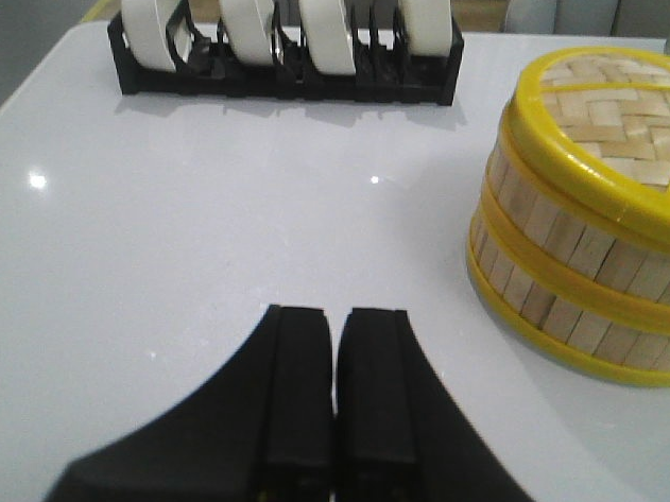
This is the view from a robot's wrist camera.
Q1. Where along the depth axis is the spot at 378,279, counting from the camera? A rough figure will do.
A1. 43 cm

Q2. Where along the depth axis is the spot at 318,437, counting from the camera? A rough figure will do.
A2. 8 cm

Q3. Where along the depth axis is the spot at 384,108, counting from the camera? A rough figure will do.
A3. 63 cm

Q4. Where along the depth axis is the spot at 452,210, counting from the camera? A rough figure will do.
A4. 50 cm

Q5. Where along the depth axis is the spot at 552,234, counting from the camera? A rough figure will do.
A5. 33 cm

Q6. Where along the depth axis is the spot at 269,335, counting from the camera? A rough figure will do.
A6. 10 cm

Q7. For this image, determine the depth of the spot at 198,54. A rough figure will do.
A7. 65 cm

